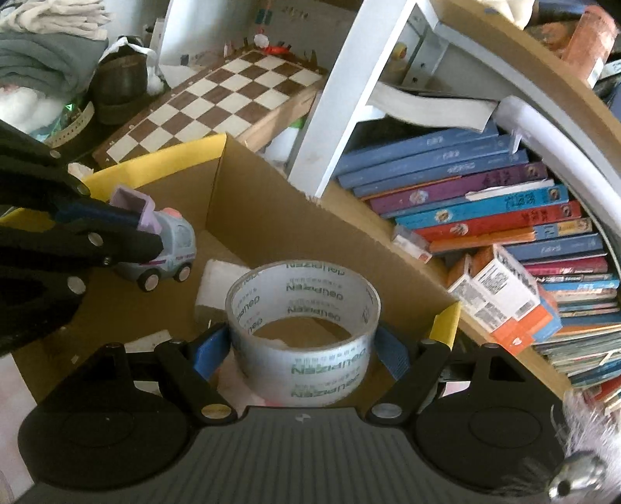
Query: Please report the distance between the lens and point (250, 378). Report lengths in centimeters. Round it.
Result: about 12 centimeters
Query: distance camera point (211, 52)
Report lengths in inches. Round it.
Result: about 19 inches
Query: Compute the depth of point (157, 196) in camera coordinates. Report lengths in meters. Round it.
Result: about 0.20 meters
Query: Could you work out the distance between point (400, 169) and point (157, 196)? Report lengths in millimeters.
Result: about 275 millimeters
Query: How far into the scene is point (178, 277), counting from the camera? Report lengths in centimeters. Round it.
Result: about 18 centimeters
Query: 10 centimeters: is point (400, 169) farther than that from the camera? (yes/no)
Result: yes
